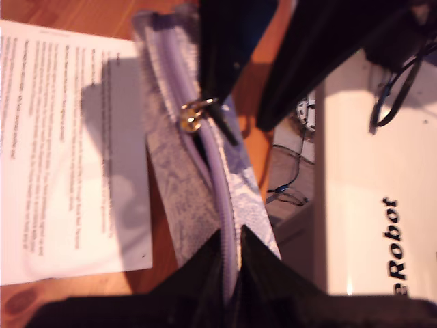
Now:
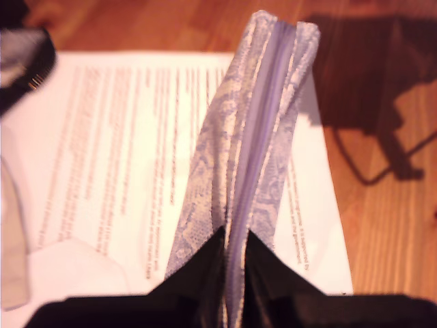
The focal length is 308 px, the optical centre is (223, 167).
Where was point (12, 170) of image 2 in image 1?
out of view
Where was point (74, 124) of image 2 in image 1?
out of view
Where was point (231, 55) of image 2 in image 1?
[58, 32]
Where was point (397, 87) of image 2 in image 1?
hidden
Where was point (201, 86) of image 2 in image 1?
[18, 58]
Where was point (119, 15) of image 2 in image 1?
out of view
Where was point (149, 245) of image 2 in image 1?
out of view
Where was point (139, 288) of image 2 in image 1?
out of view
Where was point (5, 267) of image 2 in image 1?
out of view
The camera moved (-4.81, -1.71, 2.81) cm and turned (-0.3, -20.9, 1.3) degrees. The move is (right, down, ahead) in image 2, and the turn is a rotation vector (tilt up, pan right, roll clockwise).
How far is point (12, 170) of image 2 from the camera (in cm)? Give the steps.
In image 1: out of view, so can't triangulate
Depth ≈ 22.0 cm
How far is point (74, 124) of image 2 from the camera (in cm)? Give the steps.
In image 1: out of view, so can't triangulate
Depth ≈ 23.9 cm
